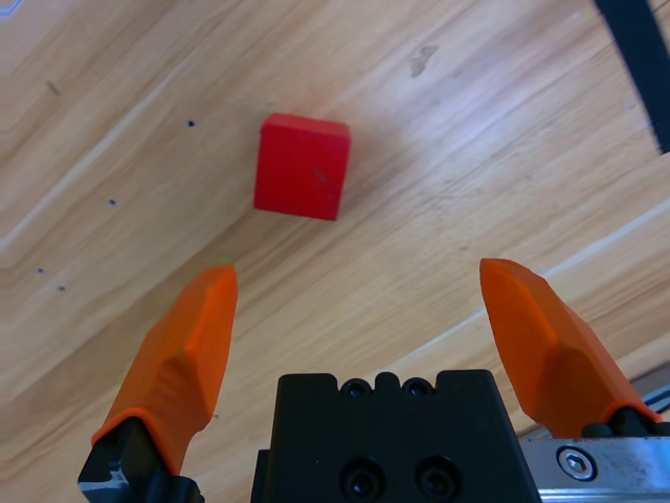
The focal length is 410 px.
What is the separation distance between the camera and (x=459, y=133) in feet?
0.709

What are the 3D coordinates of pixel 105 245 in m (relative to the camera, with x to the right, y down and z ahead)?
(-0.137, -0.005, 0.245)

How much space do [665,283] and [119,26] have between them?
33.9 centimetres

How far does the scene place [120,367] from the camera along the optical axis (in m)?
0.283

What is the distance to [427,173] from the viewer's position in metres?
0.225

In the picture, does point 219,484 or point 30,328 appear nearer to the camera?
point 30,328

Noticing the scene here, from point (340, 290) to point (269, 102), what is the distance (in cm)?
11.7

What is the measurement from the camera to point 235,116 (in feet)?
0.700

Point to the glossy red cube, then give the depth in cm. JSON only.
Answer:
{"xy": [304, 166], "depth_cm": 18.3}

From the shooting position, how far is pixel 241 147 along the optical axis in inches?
8.67

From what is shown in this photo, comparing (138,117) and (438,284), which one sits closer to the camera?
(138,117)

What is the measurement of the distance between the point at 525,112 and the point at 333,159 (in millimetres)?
108

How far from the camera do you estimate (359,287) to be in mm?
256

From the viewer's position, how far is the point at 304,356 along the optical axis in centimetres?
27.8

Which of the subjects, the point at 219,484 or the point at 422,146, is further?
the point at 219,484

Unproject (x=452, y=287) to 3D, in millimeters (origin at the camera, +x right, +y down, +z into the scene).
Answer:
(74, 20, 255)

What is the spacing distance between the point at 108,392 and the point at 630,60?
14.76 inches

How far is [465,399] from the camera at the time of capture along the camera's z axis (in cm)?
7.5
